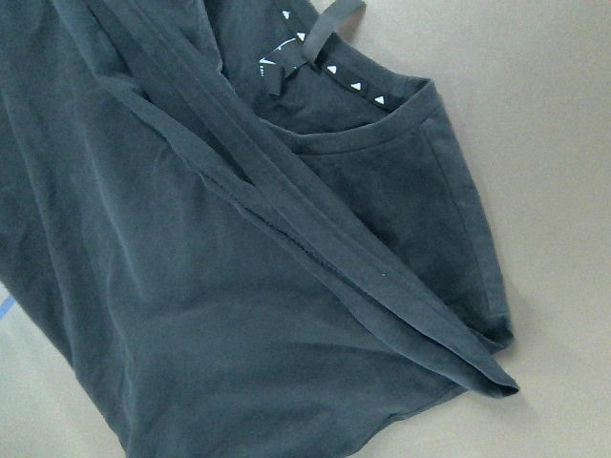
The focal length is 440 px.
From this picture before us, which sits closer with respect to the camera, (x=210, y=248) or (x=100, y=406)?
(x=210, y=248)

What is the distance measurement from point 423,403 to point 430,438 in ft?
0.10

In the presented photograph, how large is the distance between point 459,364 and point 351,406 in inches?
3.21

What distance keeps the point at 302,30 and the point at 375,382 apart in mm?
247

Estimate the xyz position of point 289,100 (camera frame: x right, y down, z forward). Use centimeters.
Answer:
(-1.2, -9.1, 31.6)

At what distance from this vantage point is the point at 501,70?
266mm

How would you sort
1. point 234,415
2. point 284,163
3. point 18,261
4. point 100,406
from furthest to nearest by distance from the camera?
1. point 18,261
2. point 100,406
3. point 234,415
4. point 284,163

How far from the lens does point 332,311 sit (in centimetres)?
30.8

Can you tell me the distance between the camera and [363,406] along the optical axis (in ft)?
0.98

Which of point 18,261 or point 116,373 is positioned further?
point 18,261

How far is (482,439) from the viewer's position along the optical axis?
28.4cm

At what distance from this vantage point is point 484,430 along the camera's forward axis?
28.4 cm

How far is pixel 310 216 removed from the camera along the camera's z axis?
304mm

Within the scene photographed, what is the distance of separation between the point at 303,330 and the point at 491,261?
135mm

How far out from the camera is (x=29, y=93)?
41.8cm

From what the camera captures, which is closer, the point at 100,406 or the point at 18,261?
the point at 100,406

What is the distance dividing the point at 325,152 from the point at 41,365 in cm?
36.1

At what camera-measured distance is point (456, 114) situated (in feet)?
0.91

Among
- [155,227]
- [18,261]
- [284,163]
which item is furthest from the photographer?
[18,261]

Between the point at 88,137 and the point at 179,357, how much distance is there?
209 millimetres

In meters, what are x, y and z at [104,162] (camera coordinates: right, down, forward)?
(-0.177, -0.057, 0.388)

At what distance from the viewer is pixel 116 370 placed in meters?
0.39

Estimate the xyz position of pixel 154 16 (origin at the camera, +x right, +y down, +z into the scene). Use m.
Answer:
(-0.122, -0.169, 0.354)
